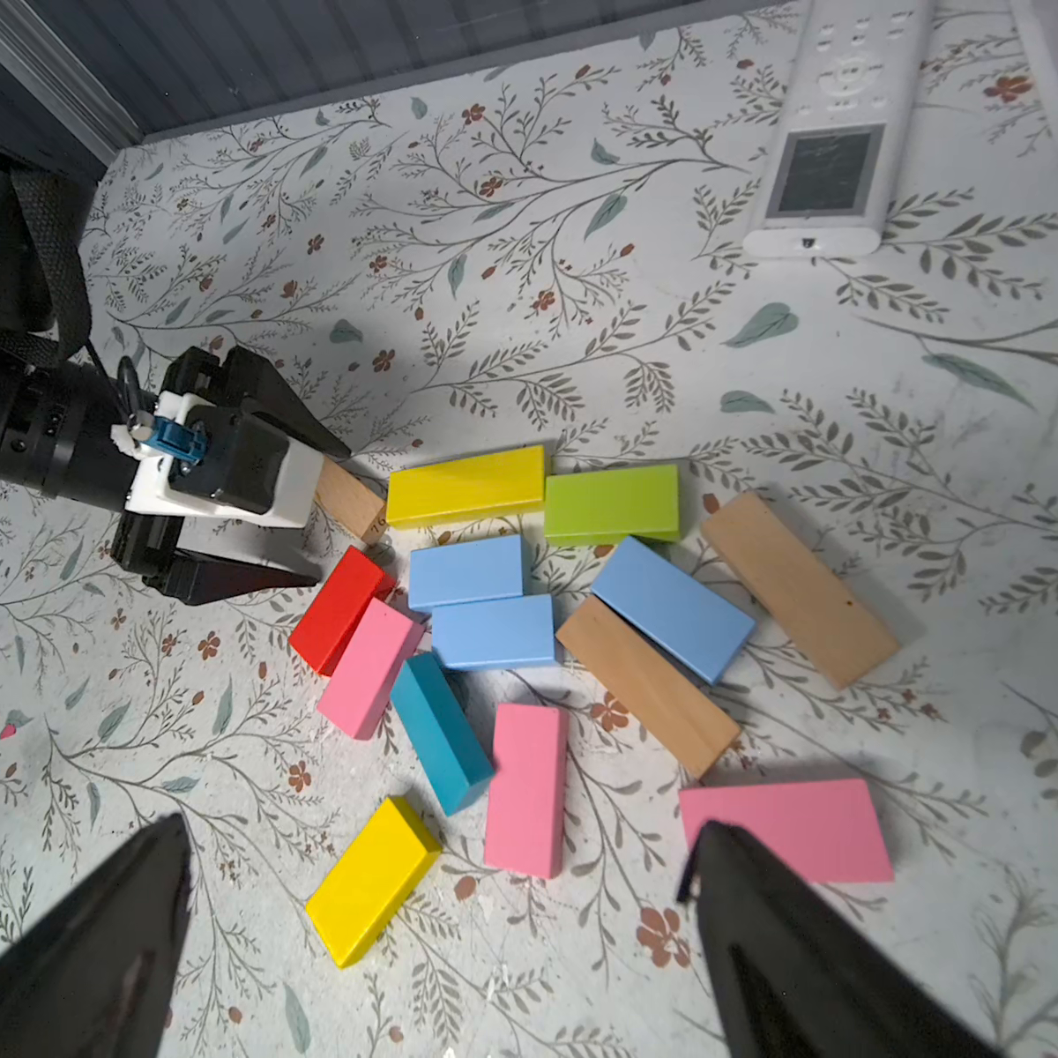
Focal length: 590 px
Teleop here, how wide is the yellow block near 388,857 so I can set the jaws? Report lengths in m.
About 0.033 meters.
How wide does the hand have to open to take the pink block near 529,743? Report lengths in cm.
Close to 3.1 centimeters.
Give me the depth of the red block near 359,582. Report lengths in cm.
The depth is 31.8 centimeters.
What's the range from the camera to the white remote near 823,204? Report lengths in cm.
Maybe 27.3 centimeters.
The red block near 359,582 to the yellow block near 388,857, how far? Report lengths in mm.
Straight line: 124 millimeters.
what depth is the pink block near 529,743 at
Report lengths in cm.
The depth is 25.0 centimeters.
